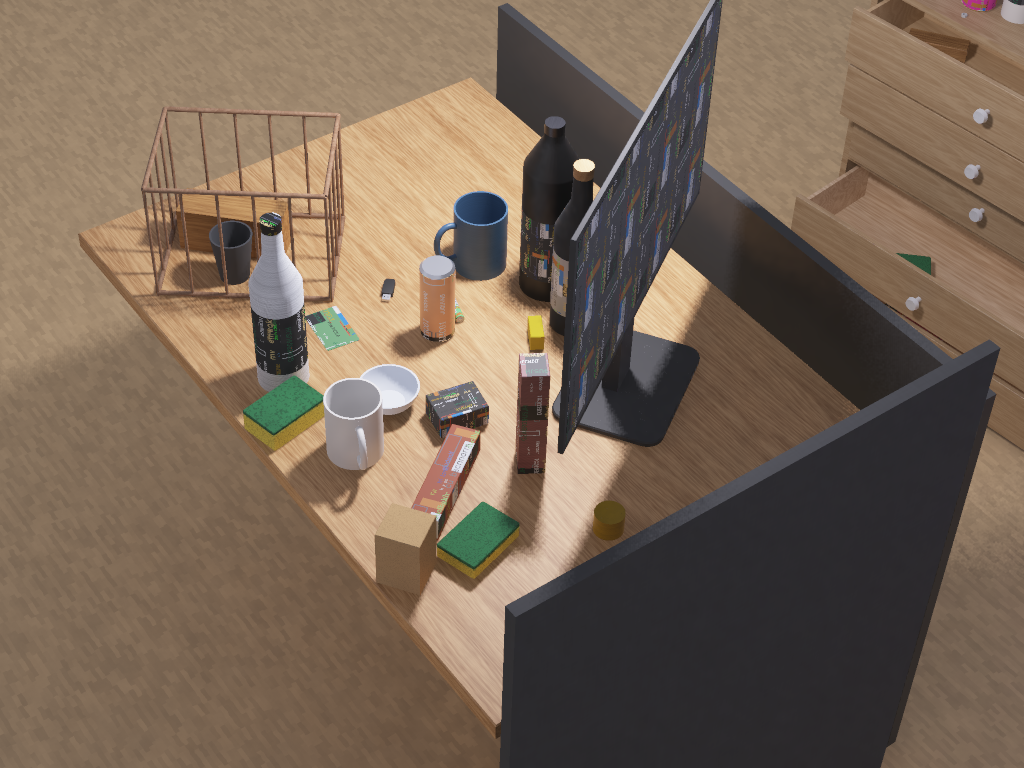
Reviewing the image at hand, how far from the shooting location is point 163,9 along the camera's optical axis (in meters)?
4.739

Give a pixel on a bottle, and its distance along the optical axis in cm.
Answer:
(544,206), 278.5 cm

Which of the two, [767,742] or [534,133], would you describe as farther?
[534,133]

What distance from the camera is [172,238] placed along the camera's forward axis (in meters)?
2.990

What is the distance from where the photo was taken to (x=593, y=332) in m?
2.453

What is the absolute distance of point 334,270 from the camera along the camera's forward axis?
2.924 metres

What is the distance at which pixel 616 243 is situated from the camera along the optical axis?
2.433 metres

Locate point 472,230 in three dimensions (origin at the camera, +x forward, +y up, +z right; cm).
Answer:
(287.8, 23.5, -6.0)

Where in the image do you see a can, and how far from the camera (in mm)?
(437, 298), 2778 mm

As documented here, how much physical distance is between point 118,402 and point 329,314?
1.016 metres

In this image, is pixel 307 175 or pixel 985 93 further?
pixel 985 93

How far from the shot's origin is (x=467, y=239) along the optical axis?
9.498ft

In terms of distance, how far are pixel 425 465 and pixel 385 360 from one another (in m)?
0.223

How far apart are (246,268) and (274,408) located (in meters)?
0.321

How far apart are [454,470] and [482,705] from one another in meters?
0.370

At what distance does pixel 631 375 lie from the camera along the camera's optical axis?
279.1 centimetres

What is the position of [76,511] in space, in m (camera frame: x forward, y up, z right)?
(3.546, -0.240, -0.820)

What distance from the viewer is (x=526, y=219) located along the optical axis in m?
2.827

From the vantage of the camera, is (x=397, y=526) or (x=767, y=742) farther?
(x=767, y=742)
